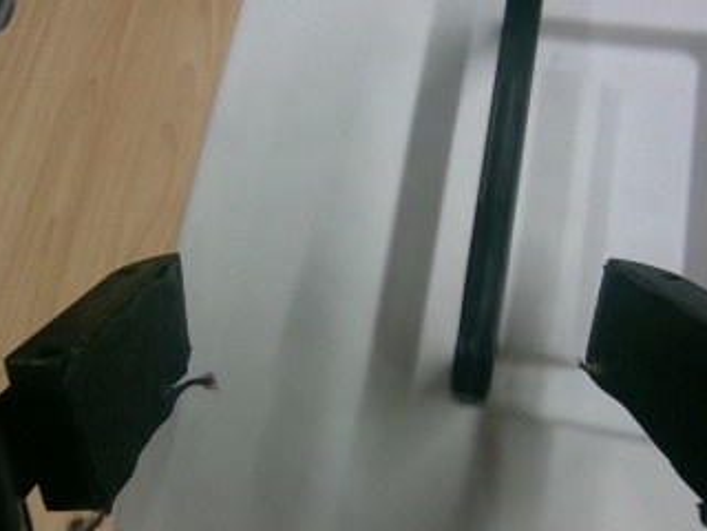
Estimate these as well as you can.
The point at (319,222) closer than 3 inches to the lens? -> No.
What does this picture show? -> It shows a gripper's two black fingers on either side of a slim dark bar over a white surface, with light wood grain off to one side.
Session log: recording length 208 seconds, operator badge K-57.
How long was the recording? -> 208 seconds
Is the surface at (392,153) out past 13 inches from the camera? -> No.
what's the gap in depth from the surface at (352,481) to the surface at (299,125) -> My estimate is 0.8 inches.
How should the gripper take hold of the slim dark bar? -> Close gently on its long sides.
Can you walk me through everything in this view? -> A long, thin dark rod stands out against a smooth white surface marked by soft grey shadows. A light wood-grain surface shows along the left side. Two chunky black gripper fingers reach in from the left and right edges, with loose threads sticking out of them.
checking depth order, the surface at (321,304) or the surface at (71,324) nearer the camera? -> Going with the surface at (71,324).
